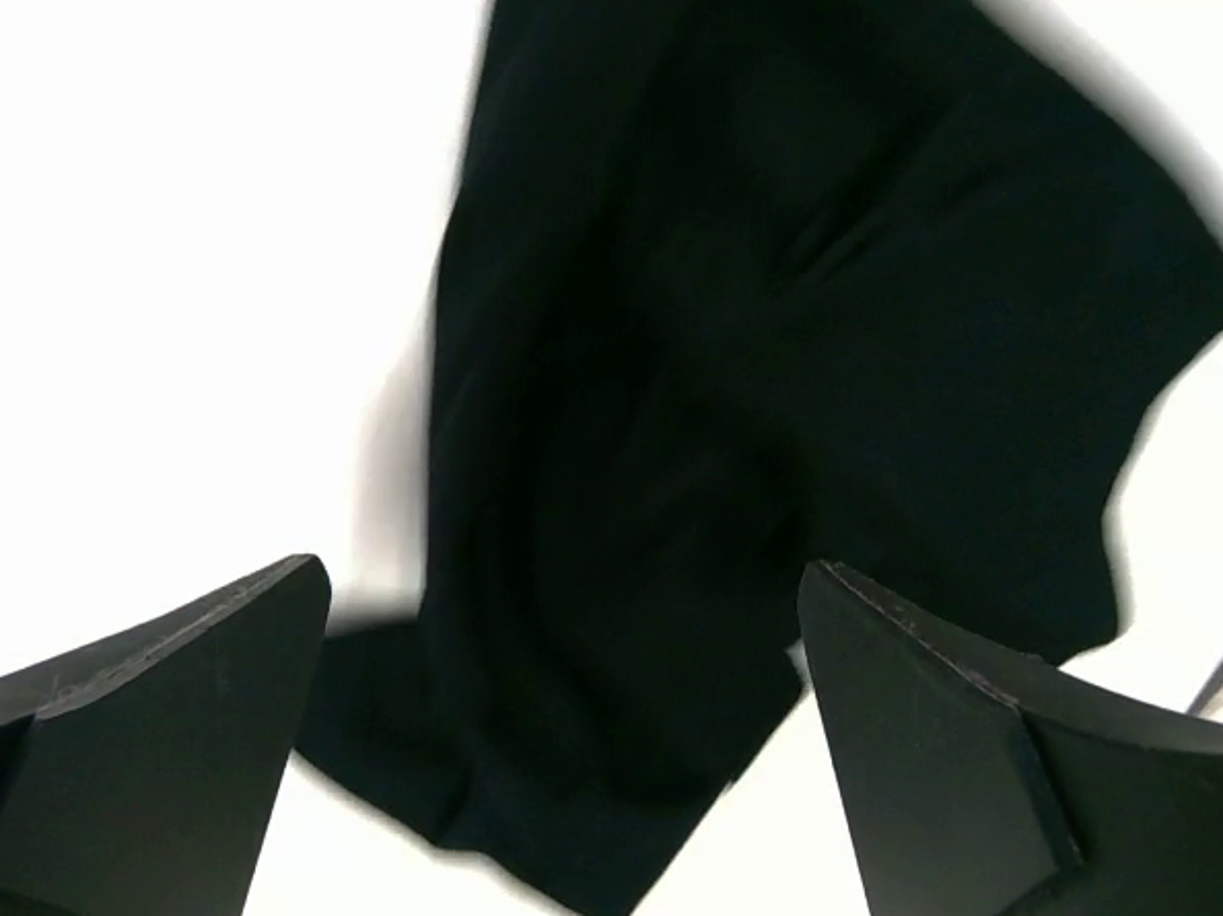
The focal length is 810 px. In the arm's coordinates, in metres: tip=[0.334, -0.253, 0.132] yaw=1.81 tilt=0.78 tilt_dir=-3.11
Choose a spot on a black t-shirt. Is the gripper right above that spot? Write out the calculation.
Black t-shirt: at (766, 390)
Where the gripper would land: (510, 498)
Gap right in the image ~ 0.080 m
Gap up in the image ~ 0.034 m
Image right, in the arm's axes = (cos(yaw), sin(yaw)) = (cos(1.81), sin(1.81)) = (-0.237, 0.972)
Image up, in the arm's axes = (-sin(yaw), cos(yaw)) = (-0.972, -0.237)
Move = gap right * image right + gap up * image up = 0.080 * (-0.237, 0.972) + 0.034 * (-0.972, -0.237) = (-0.052, 0.070) m
Goal = tip + move = (0.334, -0.253) + (-0.052, 0.070) = (0.282, -0.183) m
Distance to move = sqrt((-0.052)**2 + 0.070**2) = 0.087 m
Lined up (within 0.02 m)? 0.087 >= 0.02, so no
